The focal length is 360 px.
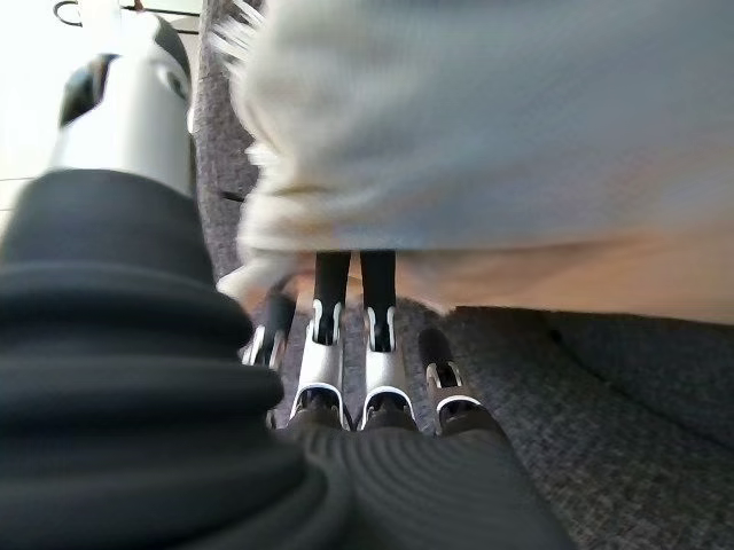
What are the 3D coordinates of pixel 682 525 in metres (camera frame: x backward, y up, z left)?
(-0.228, -0.175, -0.218)

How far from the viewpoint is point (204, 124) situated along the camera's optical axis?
0.385 metres

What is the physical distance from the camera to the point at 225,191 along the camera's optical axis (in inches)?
15.58

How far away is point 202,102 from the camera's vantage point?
38.0 cm

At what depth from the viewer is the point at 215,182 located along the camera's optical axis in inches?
15.70

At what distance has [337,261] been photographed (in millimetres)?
126

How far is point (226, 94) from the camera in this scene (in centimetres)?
36.7

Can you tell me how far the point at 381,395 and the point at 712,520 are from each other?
292 millimetres

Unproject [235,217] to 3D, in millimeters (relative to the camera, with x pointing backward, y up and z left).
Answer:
(-395, 38, 116)

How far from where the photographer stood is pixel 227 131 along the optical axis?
37.9 cm

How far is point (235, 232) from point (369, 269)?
0.304m

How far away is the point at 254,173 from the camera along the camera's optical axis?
38.2 cm

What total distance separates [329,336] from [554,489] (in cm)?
26.7

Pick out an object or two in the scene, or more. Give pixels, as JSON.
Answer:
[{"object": "cushion", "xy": [492, 126]}]
